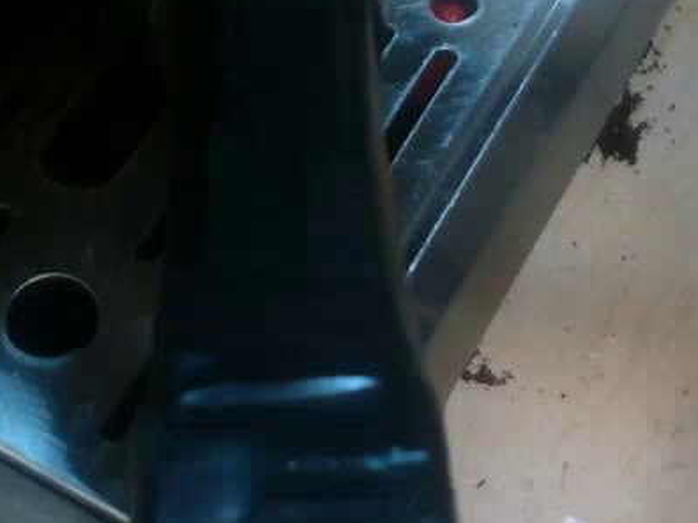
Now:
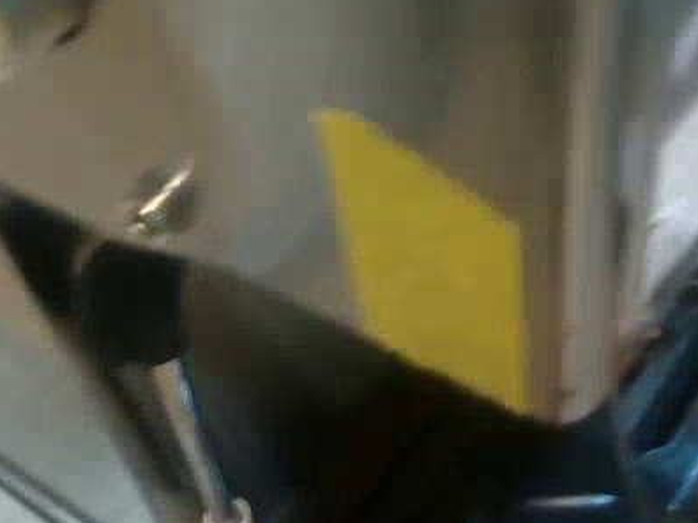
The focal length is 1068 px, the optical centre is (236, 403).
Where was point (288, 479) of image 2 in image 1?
out of view
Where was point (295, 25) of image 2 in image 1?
out of view
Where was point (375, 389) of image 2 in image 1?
out of view
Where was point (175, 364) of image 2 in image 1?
out of view
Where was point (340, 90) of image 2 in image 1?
out of view
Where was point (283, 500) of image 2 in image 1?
out of view
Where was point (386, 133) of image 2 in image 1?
out of view
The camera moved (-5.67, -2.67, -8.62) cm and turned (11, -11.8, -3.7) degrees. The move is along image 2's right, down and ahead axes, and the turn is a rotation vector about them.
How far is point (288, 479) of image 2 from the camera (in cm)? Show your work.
In image 1: out of view, so can't triangulate
Estimated depth ~ 31.9 cm
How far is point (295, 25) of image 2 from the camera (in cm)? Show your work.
In image 1: out of view, so can't triangulate
Estimated depth ~ 10.9 cm
